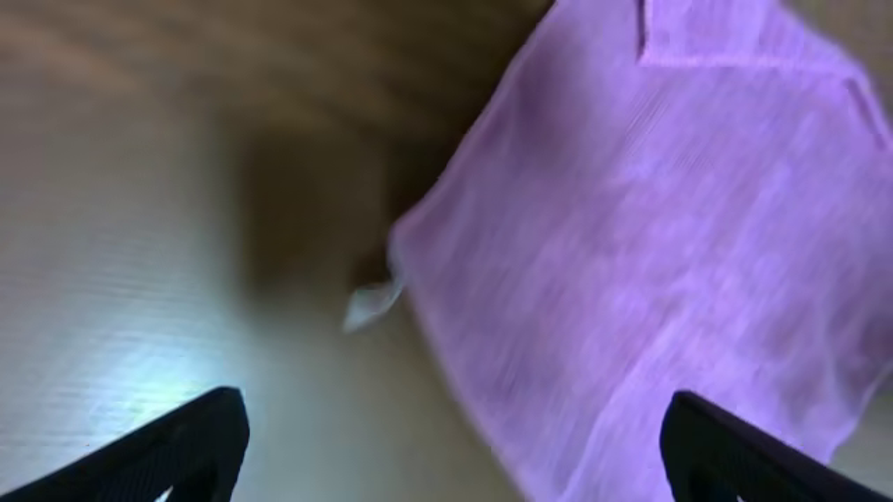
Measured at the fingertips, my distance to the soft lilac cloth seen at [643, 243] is 0.158 m.
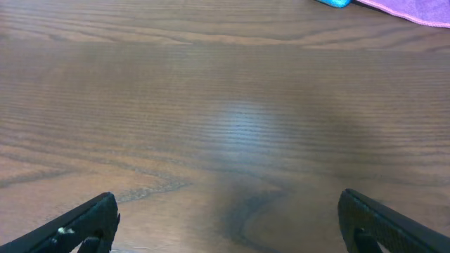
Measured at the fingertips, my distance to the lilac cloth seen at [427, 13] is 0.380 m.
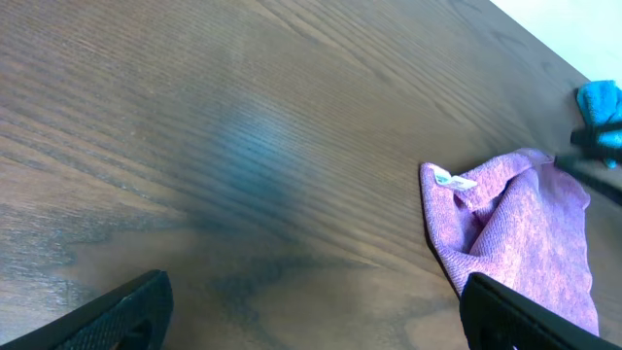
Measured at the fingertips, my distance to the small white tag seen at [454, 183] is 0.221 m.
